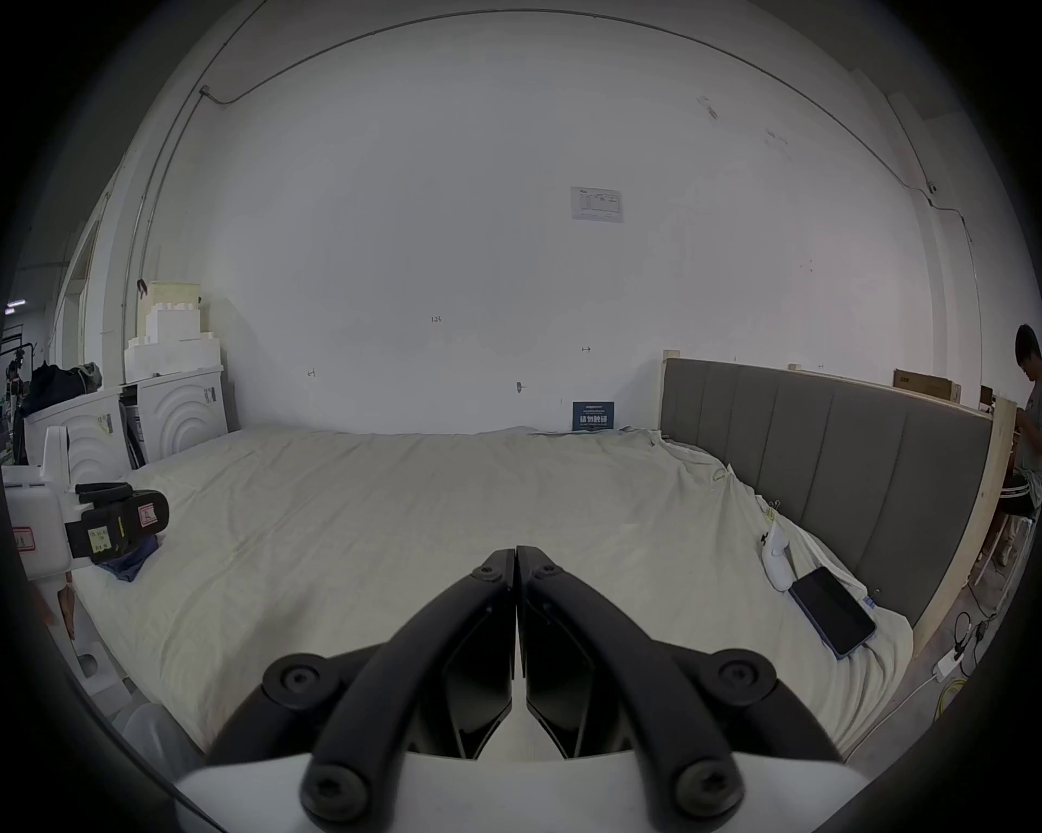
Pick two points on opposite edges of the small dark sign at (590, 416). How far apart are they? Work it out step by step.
True span ≈ 17.6 cm
Edges: (572, 416), (613, 416)
Apparent span = 613 - 572 = 41 px
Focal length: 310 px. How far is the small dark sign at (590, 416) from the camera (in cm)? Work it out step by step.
Depth = focal length * true span / apparent span = 310 * 17.6 / 41 = 133.1 cm
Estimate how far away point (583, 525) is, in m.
0.540
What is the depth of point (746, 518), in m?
0.481
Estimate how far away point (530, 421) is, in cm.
127.1
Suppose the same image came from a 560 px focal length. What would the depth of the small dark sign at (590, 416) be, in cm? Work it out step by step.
Depth = focal length * true span / apparent span = 560 * 17.6 / 41 = 240.4 cm
